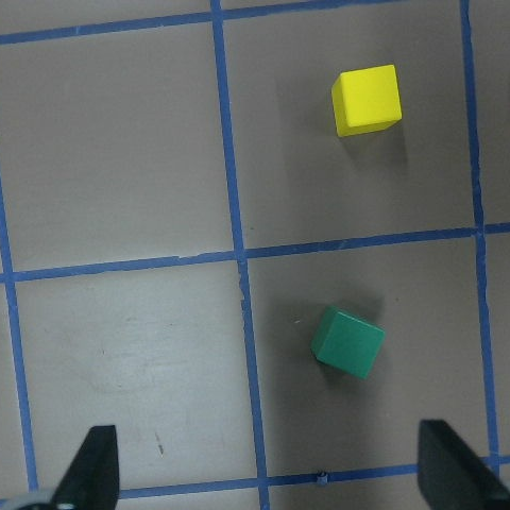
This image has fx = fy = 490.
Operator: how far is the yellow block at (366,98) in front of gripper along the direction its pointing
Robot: About 30.8 cm
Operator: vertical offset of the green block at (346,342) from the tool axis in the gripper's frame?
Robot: 5.6 cm down
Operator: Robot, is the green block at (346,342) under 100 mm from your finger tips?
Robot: No
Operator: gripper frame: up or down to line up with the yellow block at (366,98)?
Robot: Up
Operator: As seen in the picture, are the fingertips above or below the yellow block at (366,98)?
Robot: Below
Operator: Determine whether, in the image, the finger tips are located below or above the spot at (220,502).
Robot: Above
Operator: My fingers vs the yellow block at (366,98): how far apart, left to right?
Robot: 11.2 cm to the right
